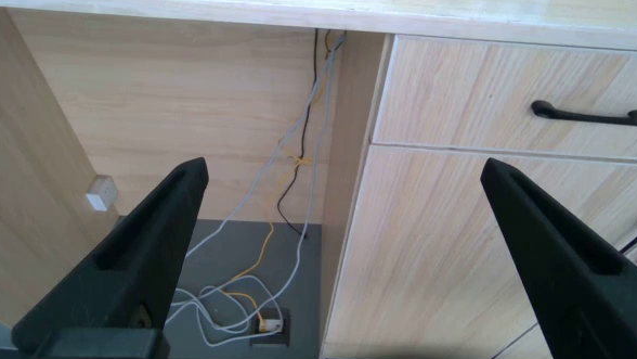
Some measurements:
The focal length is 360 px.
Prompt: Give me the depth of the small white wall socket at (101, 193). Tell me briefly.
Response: 116.5 cm from the camera.

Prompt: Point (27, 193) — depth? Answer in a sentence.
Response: I'd estimate 92.6 cm.

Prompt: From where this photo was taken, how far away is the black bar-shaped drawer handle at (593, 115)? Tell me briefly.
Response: 36.1 cm, roughly.

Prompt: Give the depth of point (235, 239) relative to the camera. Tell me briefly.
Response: Maybe 131.1 cm.

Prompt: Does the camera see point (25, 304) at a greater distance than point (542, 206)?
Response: yes

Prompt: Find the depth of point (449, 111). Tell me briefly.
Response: Somewhere near 37.8 cm.

